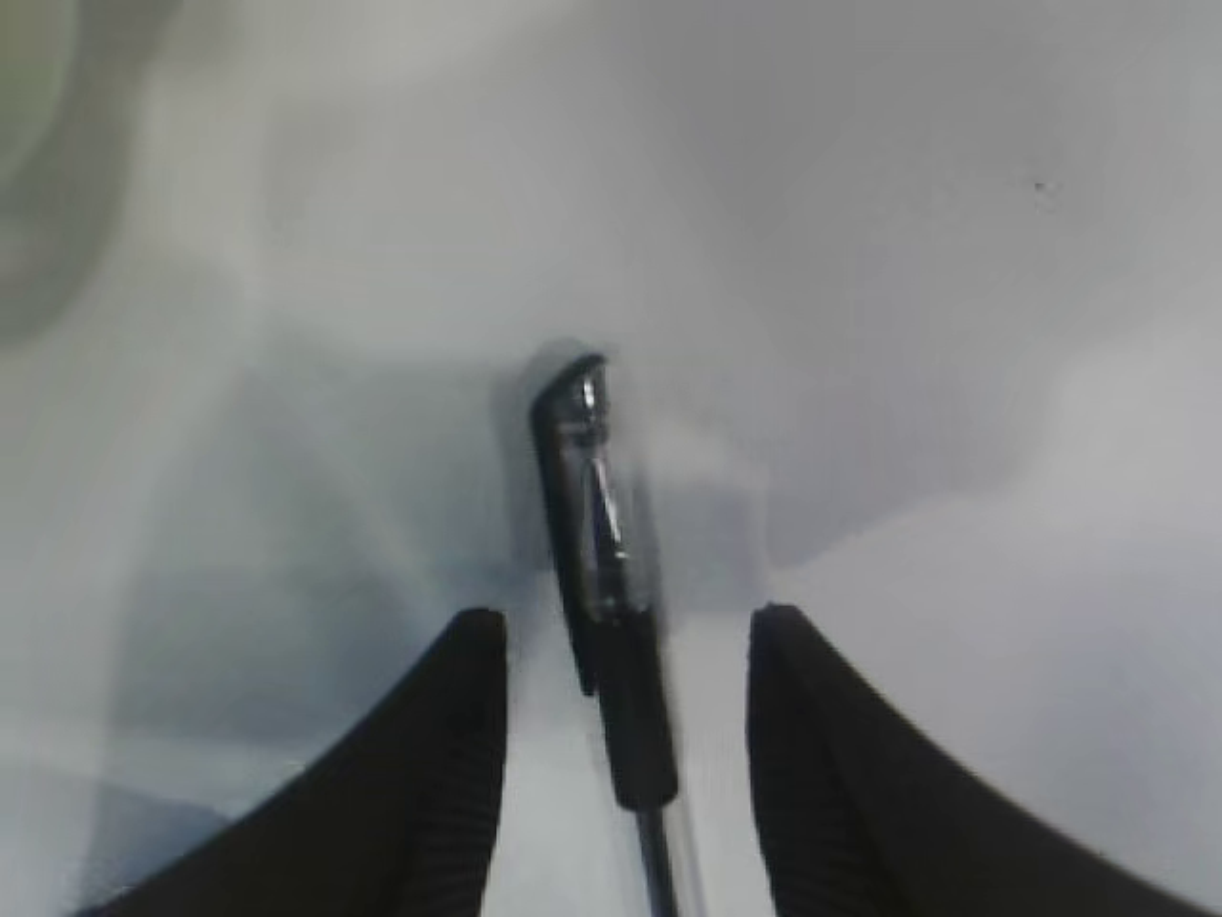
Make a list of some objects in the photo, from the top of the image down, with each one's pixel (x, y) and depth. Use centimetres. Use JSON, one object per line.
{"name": "pale green object", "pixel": [37, 37], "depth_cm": 12.6}
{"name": "black pen", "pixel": [610, 606], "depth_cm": 13.4}

